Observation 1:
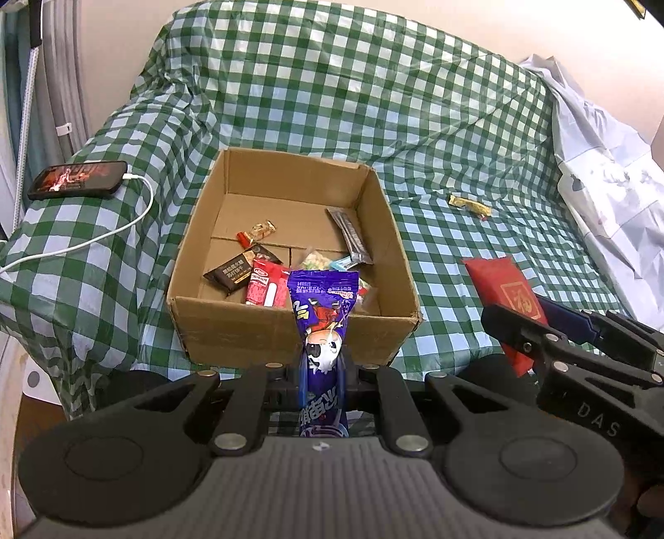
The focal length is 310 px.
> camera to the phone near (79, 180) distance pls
31.7 cm
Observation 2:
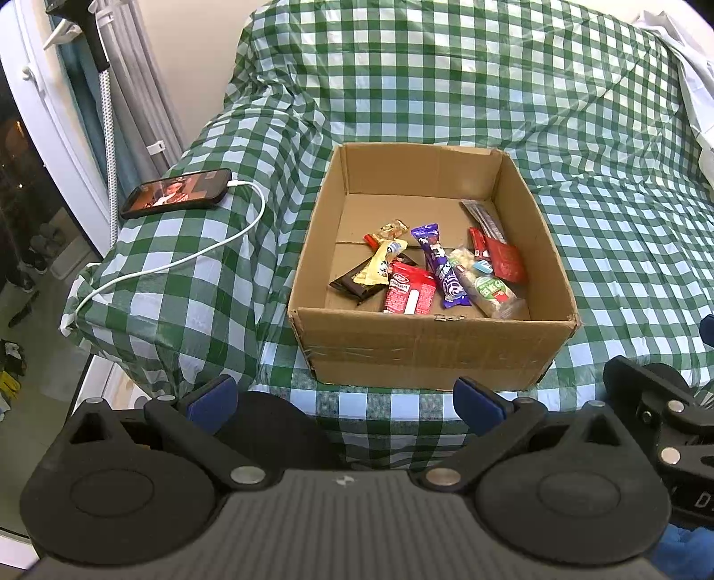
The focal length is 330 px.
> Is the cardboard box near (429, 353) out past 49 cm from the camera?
No
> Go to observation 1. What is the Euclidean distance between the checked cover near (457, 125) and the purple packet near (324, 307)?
83.1 cm
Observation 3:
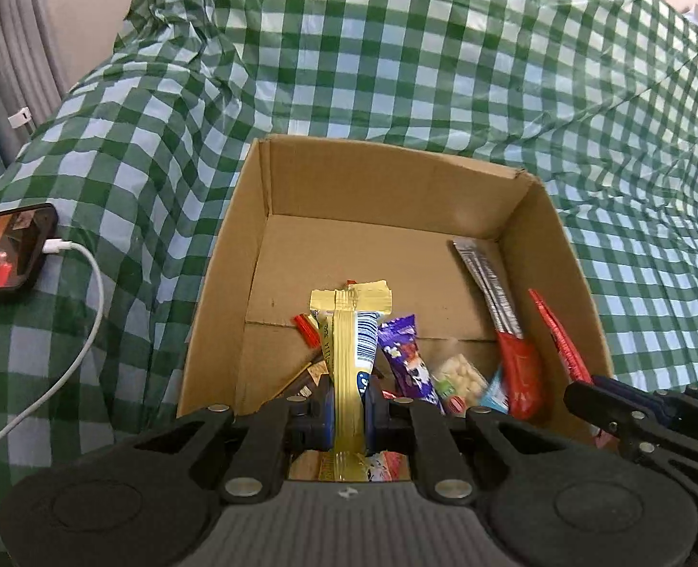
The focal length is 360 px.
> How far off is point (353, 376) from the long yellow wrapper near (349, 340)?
1.7 cm
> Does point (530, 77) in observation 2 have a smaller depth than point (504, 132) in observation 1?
Yes
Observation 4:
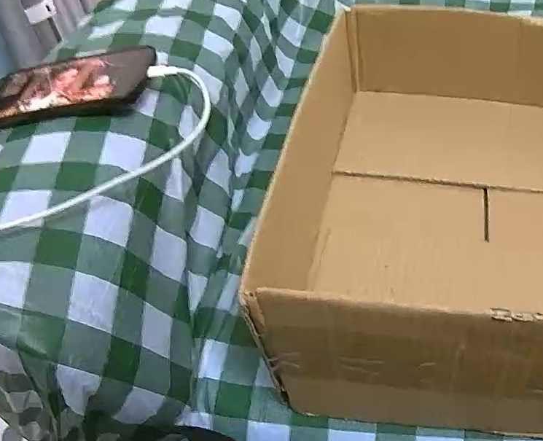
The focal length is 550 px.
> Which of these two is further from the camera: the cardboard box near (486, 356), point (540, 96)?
Point (540, 96)
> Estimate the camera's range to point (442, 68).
51.3 cm
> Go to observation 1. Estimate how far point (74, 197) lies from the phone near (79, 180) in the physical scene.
3.0 cm
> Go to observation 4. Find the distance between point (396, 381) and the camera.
30.4 cm
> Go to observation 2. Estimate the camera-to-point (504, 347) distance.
29.4 cm
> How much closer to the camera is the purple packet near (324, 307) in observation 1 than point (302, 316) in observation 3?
14.8 cm
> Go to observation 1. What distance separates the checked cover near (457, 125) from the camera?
74.2 cm
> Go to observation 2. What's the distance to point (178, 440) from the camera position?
6.8 cm
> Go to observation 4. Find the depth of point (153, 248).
38.1 cm
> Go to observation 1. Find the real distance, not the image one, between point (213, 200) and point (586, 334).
51.6 cm
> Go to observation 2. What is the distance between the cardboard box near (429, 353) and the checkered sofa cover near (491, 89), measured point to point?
65.6 cm
